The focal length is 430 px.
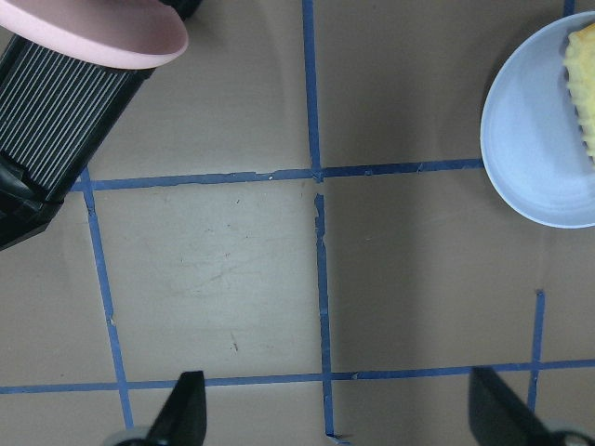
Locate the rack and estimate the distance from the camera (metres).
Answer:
(65, 116), 0.407 metres

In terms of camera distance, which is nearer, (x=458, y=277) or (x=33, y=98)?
(x=33, y=98)

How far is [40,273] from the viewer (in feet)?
1.542

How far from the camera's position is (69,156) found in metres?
0.417

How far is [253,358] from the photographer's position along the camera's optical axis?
0.495 m

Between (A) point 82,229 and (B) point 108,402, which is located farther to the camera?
(B) point 108,402

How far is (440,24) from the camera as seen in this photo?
1.338 feet

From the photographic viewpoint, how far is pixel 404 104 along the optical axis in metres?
0.425

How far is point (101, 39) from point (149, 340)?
13.21 inches

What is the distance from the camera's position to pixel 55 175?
42.1 centimetres

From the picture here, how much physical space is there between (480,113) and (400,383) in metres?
0.310

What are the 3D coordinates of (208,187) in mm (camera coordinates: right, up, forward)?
(-94, 39, 446)

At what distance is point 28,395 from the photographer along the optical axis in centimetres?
50.8

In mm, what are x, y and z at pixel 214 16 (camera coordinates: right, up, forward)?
(-81, 197, 406)

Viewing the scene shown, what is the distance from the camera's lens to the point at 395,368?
49.7 cm

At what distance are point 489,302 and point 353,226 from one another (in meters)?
0.175

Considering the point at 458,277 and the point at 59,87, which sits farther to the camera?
the point at 458,277

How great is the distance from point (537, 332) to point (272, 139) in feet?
1.194
